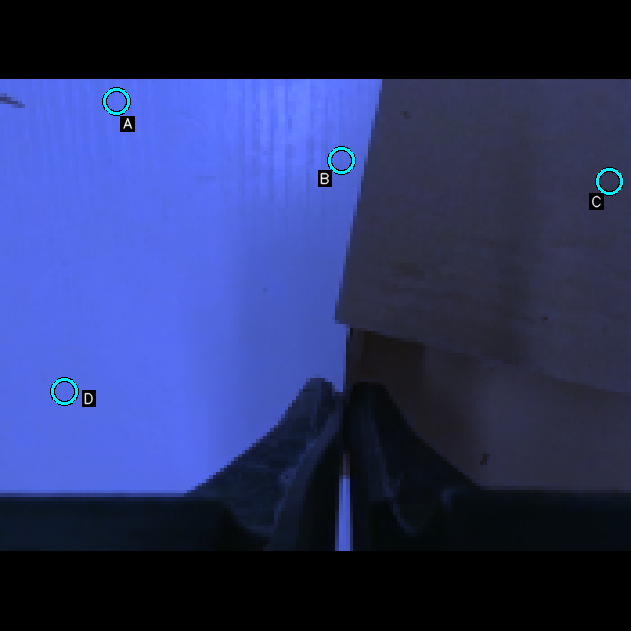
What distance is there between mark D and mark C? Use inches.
7.1
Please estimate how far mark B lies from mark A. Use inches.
2.7
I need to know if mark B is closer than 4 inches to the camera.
no
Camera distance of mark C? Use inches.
4.0
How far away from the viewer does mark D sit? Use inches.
8.3
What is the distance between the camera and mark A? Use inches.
7.1
